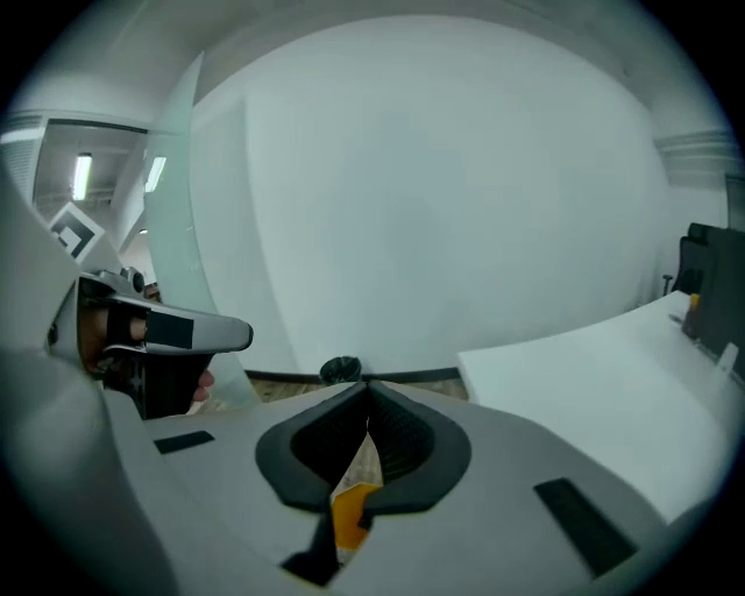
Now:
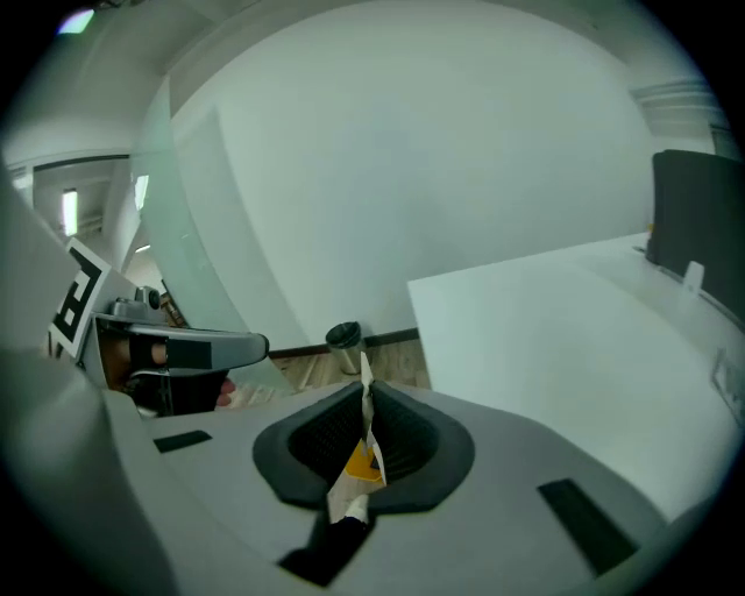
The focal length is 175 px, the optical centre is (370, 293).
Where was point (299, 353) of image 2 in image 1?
[287, 379]
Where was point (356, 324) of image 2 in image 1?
[356, 360]
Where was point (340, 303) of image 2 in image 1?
[341, 333]
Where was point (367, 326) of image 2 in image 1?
[366, 363]
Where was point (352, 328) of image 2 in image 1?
[351, 365]
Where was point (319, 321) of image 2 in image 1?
[314, 350]
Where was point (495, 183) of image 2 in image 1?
[524, 227]
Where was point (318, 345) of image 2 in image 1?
[309, 374]
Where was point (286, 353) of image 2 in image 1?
[272, 376]
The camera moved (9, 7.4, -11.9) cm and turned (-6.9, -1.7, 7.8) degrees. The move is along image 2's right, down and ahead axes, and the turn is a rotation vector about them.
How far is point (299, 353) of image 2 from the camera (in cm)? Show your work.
Same point in image 1: (287, 379)
Lens distortion: too large to triangulate
Depth ≈ 146.0 cm
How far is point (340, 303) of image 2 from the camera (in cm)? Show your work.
Same point in image 1: (341, 333)
Lens distortion: small
Corrected for the turn = (341, 333) rotated by (6.9, 1.7, -7.8) degrees = (351, 314)
Disparity in x = 351 - 340 = 11 px
Pixels from centre = 351 - 370 = -19 px
Depth = (focal length * move right - pixels from centre * move ahead) / disparity = (175 * 9 - (-19) * (-11.9)) / 11 = (1575 - 226.1) / 11 = 1348.9 / 11 = 122.6 cm
